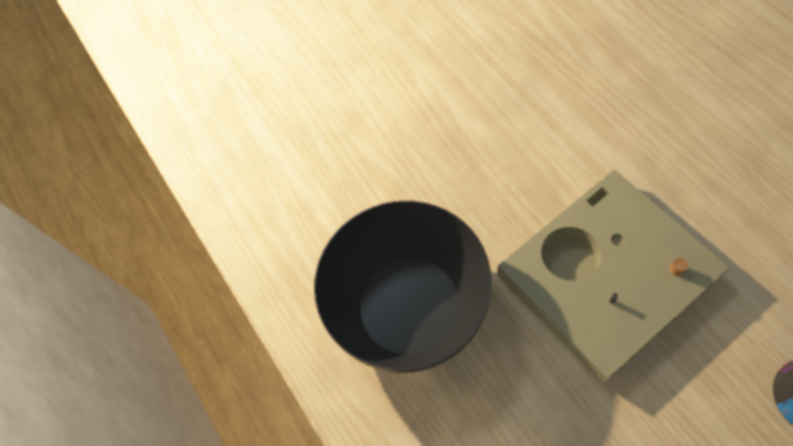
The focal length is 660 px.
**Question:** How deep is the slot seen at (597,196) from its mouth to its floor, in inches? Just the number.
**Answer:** 0.4

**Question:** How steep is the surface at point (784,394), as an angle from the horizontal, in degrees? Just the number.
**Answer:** 90

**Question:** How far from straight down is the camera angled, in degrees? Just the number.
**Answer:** 26

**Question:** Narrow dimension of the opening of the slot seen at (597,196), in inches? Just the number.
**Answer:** 0.3

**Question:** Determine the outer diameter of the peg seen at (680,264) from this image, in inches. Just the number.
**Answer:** 0.4

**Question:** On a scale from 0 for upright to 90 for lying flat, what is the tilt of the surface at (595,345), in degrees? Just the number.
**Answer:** 90

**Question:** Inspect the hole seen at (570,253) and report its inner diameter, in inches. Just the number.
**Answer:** 1.7

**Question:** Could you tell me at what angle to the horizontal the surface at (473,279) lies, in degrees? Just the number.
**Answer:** 61

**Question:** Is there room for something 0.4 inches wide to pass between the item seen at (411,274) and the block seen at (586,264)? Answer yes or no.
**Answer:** Yes.

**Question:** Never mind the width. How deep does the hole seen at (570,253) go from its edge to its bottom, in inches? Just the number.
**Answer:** 0.8

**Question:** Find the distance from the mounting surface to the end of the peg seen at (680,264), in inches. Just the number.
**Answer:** 0.4

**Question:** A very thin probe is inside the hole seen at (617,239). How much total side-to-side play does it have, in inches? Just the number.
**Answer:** 0.4

